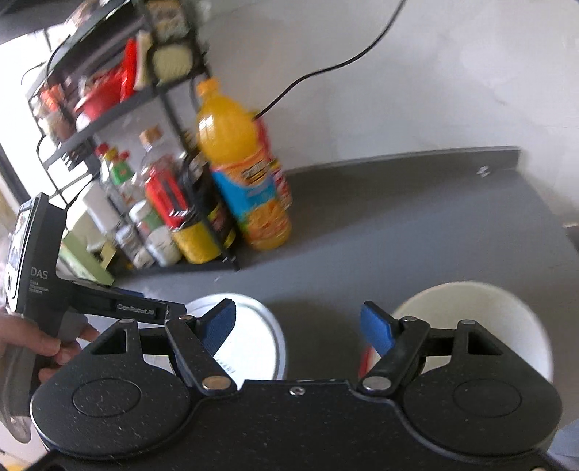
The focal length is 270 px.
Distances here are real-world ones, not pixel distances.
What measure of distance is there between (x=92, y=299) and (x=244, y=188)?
0.860ft

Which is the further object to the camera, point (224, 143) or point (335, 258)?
point (335, 258)

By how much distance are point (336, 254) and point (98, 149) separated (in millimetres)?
567

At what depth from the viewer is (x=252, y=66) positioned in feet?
1.39

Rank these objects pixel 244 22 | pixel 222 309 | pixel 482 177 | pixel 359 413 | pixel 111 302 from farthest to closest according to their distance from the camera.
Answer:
1. pixel 482 177
2. pixel 244 22
3. pixel 111 302
4. pixel 222 309
5. pixel 359 413

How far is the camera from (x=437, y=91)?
40.1 cm

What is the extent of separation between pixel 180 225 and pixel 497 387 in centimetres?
43.7

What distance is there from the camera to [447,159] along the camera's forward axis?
1.544 feet

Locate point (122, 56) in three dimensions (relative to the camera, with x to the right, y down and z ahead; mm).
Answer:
(-340, -361, 383)

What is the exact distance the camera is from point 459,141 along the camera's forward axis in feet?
1.49

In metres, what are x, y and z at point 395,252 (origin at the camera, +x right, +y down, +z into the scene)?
(0.160, 0.025, 0.389)

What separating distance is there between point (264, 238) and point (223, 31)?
38.6 centimetres

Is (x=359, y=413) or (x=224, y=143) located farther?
(x=224, y=143)

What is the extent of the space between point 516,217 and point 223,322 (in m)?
0.49

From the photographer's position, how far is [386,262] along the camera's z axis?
381 millimetres

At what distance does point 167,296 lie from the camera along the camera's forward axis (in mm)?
463

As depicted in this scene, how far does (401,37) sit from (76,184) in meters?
0.97

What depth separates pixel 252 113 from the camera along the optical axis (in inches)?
18.21

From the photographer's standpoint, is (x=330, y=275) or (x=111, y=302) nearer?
(x=111, y=302)

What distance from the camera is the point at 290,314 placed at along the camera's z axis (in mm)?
364

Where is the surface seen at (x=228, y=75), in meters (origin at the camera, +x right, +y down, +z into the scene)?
(-0.116, -0.299, 0.439)

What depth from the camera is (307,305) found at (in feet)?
1.21

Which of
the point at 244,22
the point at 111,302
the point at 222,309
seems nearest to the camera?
the point at 222,309
